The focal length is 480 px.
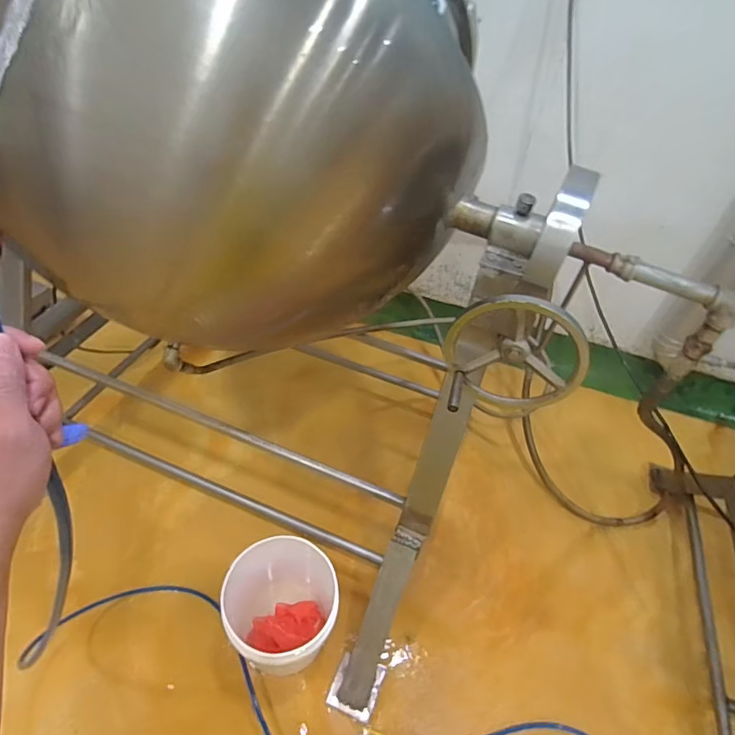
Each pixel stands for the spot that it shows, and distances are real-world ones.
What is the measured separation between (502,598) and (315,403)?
42.98 inches

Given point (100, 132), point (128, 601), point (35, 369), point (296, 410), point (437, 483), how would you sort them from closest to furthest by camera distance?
point (35, 369), point (100, 132), point (437, 483), point (128, 601), point (296, 410)

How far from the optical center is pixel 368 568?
1510 millimetres

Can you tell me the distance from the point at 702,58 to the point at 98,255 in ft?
5.847

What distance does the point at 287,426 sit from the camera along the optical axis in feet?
7.260

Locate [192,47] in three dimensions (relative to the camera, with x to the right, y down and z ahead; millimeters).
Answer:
(-257, -470, 698)

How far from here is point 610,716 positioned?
1258 millimetres

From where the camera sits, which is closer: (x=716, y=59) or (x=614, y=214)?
(x=716, y=59)

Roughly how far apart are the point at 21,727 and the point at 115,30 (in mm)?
1524

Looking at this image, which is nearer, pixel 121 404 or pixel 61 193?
pixel 61 193

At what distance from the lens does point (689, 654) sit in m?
1.414

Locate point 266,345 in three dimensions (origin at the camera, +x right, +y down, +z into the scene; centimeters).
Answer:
(-25.8, -5.7, 120.8)

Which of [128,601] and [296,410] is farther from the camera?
[296,410]

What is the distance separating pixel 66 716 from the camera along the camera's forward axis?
1.195m

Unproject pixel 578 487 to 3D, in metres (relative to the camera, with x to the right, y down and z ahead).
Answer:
(0.810, 0.462, 1.839)

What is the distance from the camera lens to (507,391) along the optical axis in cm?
217.0

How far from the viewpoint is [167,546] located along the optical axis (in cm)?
153.9

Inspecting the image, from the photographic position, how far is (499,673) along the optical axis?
51.20 inches

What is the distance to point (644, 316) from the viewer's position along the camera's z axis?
6.360ft

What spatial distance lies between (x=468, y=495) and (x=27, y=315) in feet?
5.201

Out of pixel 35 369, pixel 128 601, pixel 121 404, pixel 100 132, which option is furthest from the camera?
pixel 121 404

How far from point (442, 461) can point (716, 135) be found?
1412 millimetres

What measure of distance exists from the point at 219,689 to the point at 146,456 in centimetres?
81.4
